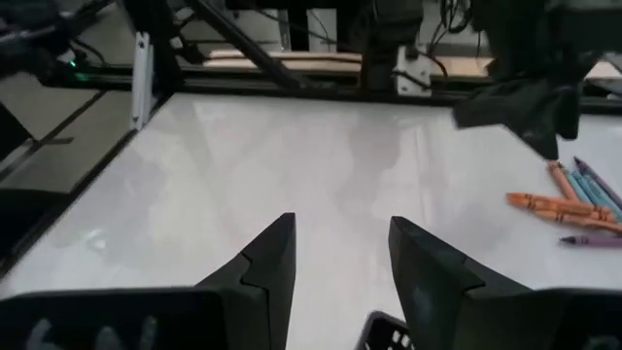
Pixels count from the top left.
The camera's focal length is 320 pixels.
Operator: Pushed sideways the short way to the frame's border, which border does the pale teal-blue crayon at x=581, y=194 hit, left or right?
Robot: right
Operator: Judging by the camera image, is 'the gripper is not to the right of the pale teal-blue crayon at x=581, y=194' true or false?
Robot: true
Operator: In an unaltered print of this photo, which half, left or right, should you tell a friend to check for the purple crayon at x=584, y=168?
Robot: right
